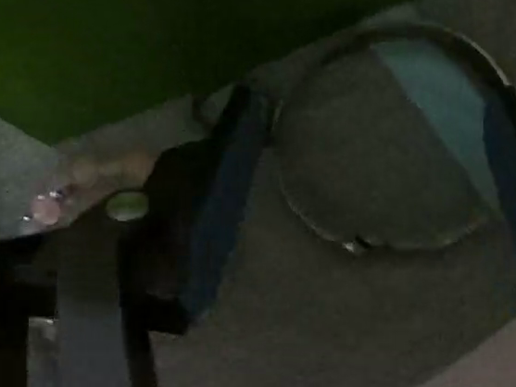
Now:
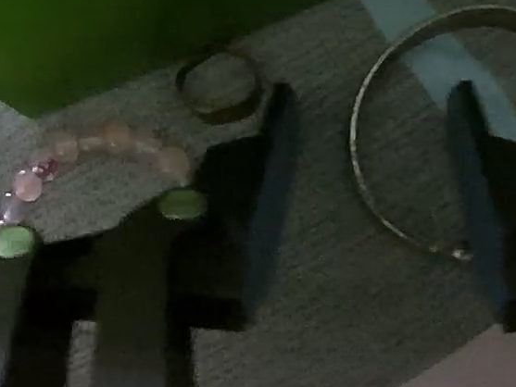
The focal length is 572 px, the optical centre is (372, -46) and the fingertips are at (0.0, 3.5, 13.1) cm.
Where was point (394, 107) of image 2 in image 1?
[397, 132]
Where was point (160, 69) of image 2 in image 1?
[176, 99]
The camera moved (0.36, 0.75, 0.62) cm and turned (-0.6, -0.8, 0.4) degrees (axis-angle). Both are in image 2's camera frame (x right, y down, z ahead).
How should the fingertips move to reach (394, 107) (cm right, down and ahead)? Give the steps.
In image 1: (397, 132)
Lens distortion: too large to triangulate
Depth ~ 12.9 cm
Right of the camera = (x - centre x) * depth / focal length = (394 - 372) * 12.9 / 572 = 0.5 cm
Down from the camera = (y - centre y) * depth / focal length = (107 - (-46)) * 12.9 / 572 = 3.5 cm
Offset = (right, down, depth) - fingertips = (0.5, 3.5, 12.9) - (0.0, 3.5, 13.1) = (0.5, 0.0, -0.2) cm
Between the fingers? yes
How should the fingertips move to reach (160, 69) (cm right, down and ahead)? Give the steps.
In image 1: (176, 99)
Lens distortion: large, but it has little effect on this depth
Corrected for the turn = (176, 99) rotated by (0.6, 0.8, -0.4) degrees = (186, 93)
Parallax in x = 186 - 160 = 26 px
Pixels from centre = 186 - 372 = -186 px
Depth = (focal length * move right - pixels from centre * move ahead) / parallax = (572 * 0.36 - (-186) * 0.62) / 26 = (205.92 - (-115.32)) / 26 = 321.24 / 26 = 12.4 cm
Right of the camera ~ -4.9 cm
Down from the camera ~ 2.7 cm
Offset = (right, down, depth) - fingertips = (-4.9, 2.7, 12.4) - (0.0, 3.5, 13.1) = (-4.9, -0.8, -0.7) cm
Between the fingers? maybe
